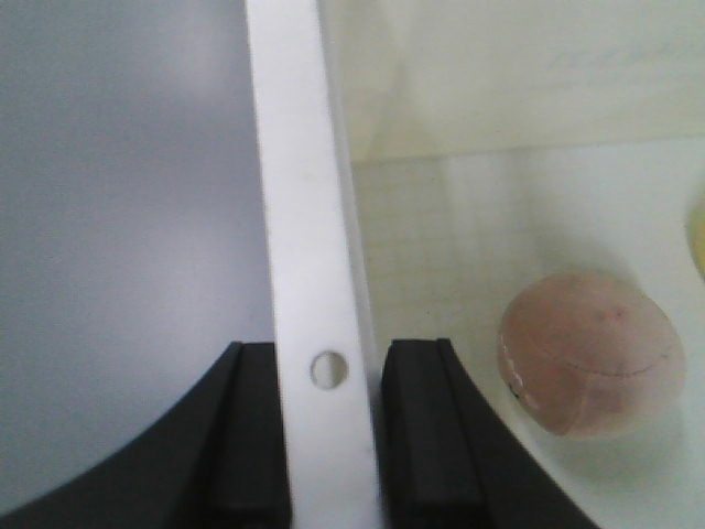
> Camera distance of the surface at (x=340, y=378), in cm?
9
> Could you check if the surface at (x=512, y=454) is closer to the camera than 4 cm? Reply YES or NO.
NO
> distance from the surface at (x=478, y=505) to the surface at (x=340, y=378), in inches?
1
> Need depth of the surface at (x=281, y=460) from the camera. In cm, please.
8
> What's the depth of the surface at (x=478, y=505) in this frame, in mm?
69
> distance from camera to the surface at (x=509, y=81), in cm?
25
